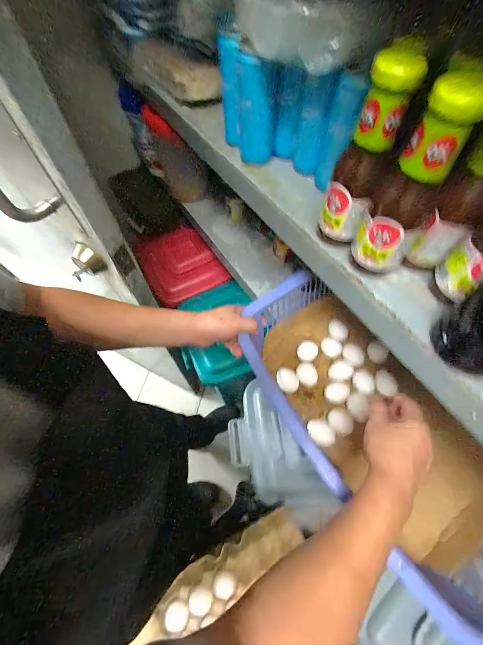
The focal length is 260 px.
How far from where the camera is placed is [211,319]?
436mm

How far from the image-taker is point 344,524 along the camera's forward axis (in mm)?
282

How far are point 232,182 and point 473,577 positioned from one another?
70.3cm

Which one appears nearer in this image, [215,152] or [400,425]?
[400,425]

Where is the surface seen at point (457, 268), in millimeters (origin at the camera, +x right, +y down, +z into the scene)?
(231, -58, 283)

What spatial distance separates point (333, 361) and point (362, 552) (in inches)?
14.08

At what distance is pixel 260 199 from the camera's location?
0.430 metres

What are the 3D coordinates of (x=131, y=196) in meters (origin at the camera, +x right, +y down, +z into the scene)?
(-0.403, -0.463, 0.972)

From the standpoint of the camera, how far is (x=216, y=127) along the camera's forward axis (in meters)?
0.508

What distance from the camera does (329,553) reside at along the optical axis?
0.262 m

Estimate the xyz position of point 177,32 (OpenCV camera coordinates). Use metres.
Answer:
(-0.125, -0.565, 0.517)

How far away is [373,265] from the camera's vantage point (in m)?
0.318

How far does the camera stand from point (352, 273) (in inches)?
13.93

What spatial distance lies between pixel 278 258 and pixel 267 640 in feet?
2.349

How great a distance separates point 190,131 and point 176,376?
1007 millimetres

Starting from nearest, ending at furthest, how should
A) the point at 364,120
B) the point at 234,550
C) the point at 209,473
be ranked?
the point at 364,120, the point at 234,550, the point at 209,473

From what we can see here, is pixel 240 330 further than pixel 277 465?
No

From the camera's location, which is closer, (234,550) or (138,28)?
(234,550)

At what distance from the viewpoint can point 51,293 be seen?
356mm

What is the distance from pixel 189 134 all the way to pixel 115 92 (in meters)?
0.386

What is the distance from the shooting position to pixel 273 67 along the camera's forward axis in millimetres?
325

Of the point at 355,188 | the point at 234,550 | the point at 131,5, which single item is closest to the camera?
the point at 355,188

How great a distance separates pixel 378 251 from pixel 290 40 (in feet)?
1.017
